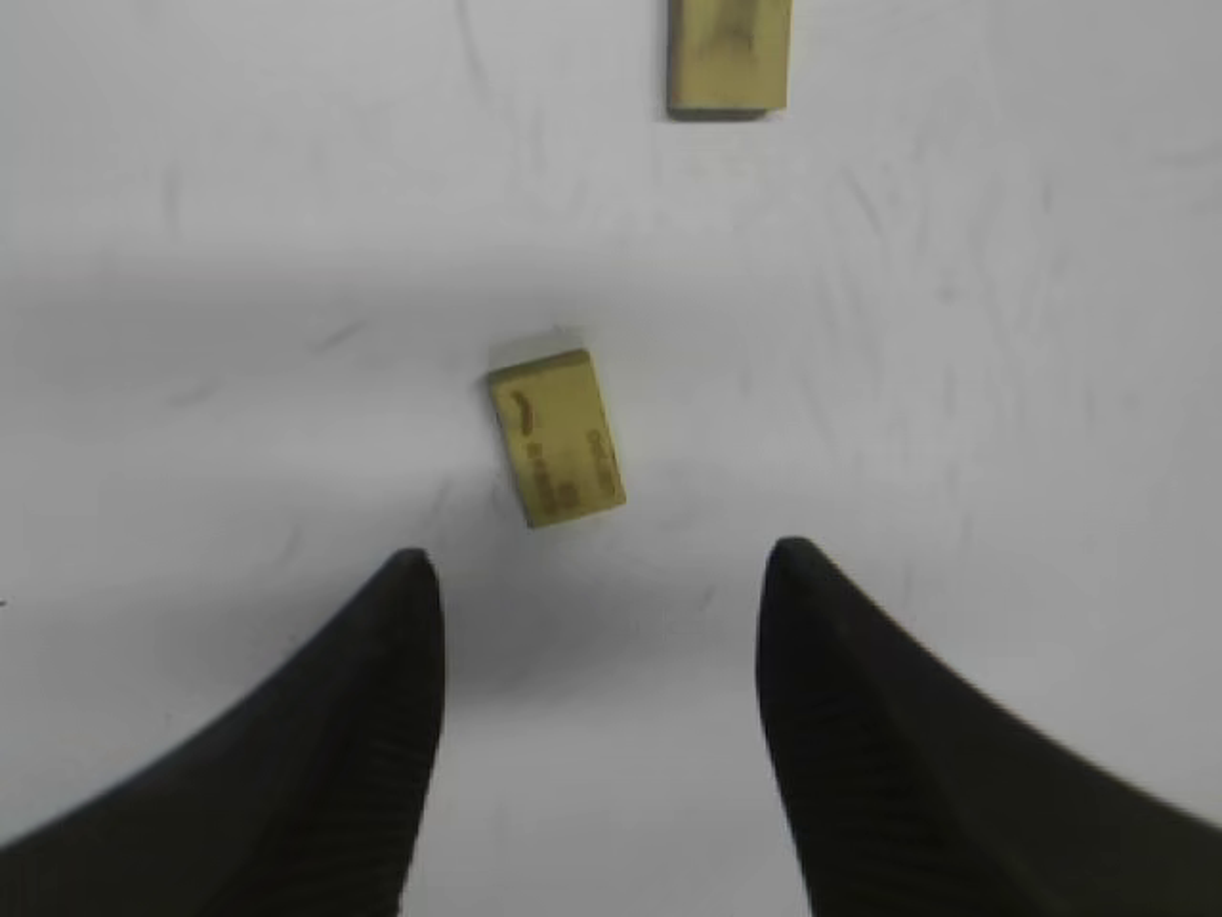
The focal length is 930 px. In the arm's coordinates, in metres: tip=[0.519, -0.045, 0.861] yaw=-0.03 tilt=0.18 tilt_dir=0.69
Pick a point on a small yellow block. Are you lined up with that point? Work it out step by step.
Small yellow block: pixel (548, 402)
Spot straight below the gripper: (551, 444)
Error right in the picture: about 0.000 m
Error up in the picture: about 0.009 m
Picture right, in the arm's axes = (cos(yaw), sin(yaw)) = (cos(-0.03), sin(-0.03)) = (1.000, -0.030)
Picture up, in the arm's axes = (-sin(yaw), cos(yaw)) = (0.030, 1.000)
Move = error right * picture right + error up * picture up = 0.000 * (1.000, -0.030) + 0.009 * (0.030, 1.000) = (0.000, 0.009) m
New position = tip + move = (0.519, -0.045) + (0.000, 0.009) = (0.519, -0.036) m
Length of the move = sqrt(0.000^2 + 0.009^2) = 0.009 m
Lined up (within 0.02 m)? 0.009 < 0.02, so yes
